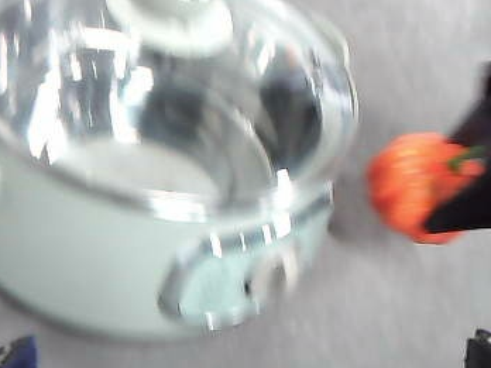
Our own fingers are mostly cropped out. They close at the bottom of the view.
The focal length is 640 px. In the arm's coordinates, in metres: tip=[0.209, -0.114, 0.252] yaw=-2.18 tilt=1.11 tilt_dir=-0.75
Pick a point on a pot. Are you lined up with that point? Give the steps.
Pot: at (124, 155)
Where the gripper would land if it went straight down: below the image
Gap right in the image ≈ -0.038 m
Gap up in the image ≈ 0.310 m
Image right, in the arm's axes = (cos(yaw), sin(yaw)) = (cos(-2.18), sin(-2.18)) = (-0.572, -0.820)
Image up, in the arm's axes = (-sin(yaw), cos(yaw)) = (0.820, -0.572)
Move = gap right × image right + gap up × image up = -0.038 × (-0.572, -0.820) + 0.310 × (0.820, -0.572) = (0.276, -0.146) m
Target = tip + move = (0.209, -0.114) + (0.276, -0.146) = (0.485, -0.260) m
Length of the move = √(0.276² + (-0.146)²) = 0.312 m
Lined up (within 0.02 m)? 0.312 ≥ 0.02, so no
